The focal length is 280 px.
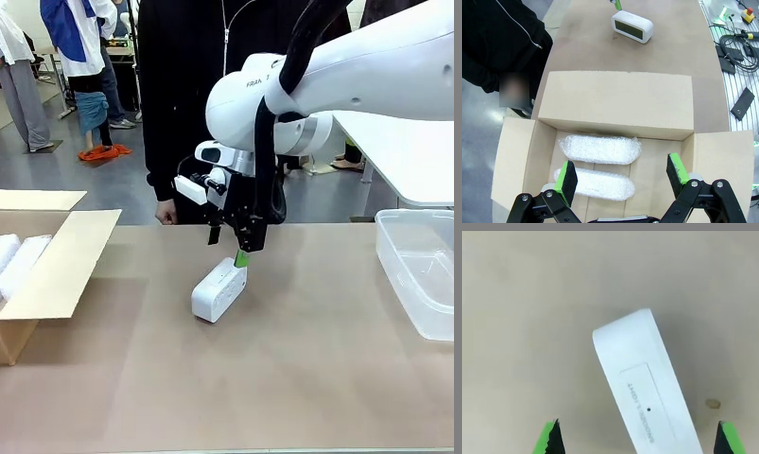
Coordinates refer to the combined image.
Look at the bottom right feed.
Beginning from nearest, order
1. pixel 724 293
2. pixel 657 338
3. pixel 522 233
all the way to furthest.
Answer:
pixel 657 338 < pixel 724 293 < pixel 522 233

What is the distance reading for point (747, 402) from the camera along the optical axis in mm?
253

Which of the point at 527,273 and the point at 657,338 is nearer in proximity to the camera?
the point at 657,338

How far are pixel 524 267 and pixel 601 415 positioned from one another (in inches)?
6.62

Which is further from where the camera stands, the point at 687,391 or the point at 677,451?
the point at 687,391

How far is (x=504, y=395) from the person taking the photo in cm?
28.3

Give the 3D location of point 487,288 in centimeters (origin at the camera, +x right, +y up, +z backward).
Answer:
(-13.2, 5.8, -27.9)

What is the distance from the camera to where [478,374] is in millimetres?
286

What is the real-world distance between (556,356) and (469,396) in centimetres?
12.0

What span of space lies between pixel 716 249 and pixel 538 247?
178 millimetres

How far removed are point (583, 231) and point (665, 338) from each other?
0.132m

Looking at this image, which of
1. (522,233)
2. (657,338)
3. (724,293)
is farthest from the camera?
(522,233)

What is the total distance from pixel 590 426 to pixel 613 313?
115 mm

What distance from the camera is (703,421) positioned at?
0.852 feet

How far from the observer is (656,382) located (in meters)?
0.192

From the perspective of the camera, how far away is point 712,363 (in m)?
0.256

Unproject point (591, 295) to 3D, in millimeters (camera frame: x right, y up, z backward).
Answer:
(-18, 45, -266)

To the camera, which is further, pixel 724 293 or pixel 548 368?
pixel 548 368

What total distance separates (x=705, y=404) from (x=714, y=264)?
0.136m

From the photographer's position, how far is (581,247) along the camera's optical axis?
10.40 inches

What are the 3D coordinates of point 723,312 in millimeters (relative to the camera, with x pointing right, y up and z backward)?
(108, 29, -252)

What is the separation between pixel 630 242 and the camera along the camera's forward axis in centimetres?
25.8

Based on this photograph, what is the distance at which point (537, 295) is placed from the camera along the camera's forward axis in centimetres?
27.2
